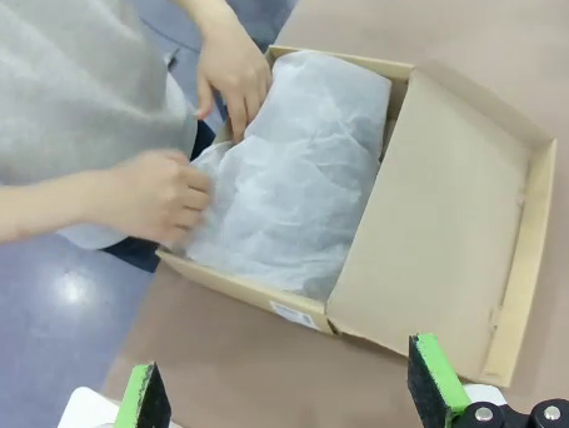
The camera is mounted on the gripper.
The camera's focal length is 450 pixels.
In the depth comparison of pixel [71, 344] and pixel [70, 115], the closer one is pixel [70, 115].
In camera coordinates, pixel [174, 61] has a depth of 86.3 in.
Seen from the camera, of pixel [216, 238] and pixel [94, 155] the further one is pixel [94, 155].
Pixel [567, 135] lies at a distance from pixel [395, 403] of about 17.7 in.
